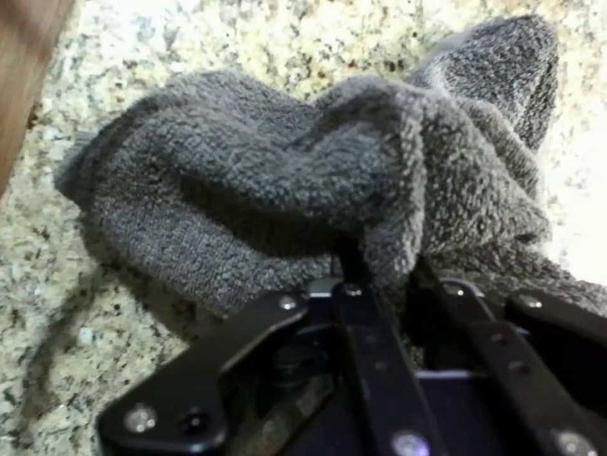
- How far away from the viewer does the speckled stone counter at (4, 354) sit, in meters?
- about 0.255 meters
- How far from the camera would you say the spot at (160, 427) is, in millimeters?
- about 81 millimeters
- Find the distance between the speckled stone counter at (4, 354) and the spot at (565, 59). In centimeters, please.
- about 42.0 centimeters
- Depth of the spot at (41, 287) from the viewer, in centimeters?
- about 25.9 centimeters
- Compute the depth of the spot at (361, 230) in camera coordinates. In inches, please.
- about 5.8 inches
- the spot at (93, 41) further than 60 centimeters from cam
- no
